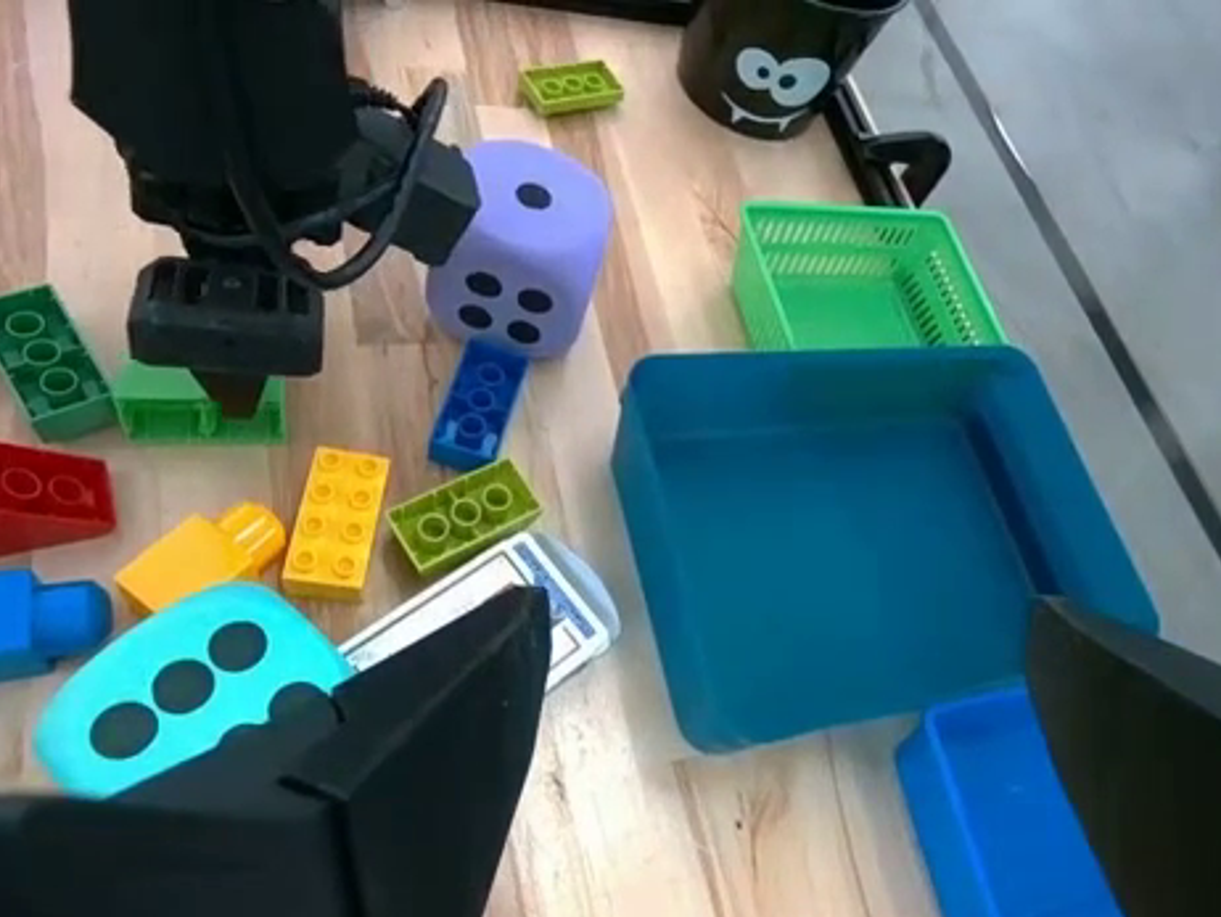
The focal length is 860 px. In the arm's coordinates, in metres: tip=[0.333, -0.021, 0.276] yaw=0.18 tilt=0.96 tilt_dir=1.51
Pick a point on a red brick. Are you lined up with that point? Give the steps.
Red brick: pixel (9, 490)
Where the gripper would land if lowered vertically: (497, 884)
Error right in the image ≈ -0.205 m
Error up in the image ≈ 0.123 m
Image right, in the arm's axes = (cos(yaw), sin(yaw)) = (cos(0.18), sin(0.18)) = (0.984, 0.179)
Image up, in the arm's axes = (-sin(yaw), cos(yaw)) = (-0.179, 0.984)
Move = error right × image right + error up × image up = -0.205 × (0.984, 0.179) + 0.123 × (-0.179, 0.984) = (-0.224, 0.084) m
New position = tip + move = (0.333, -0.021) + (-0.224, 0.084) = (0.109, 0.063) m
Distance to move = √((-0.224)² + 0.084²) = 0.239 m
Lined up (within 0.02 m)? 0.239 ≥ 0.02, so no
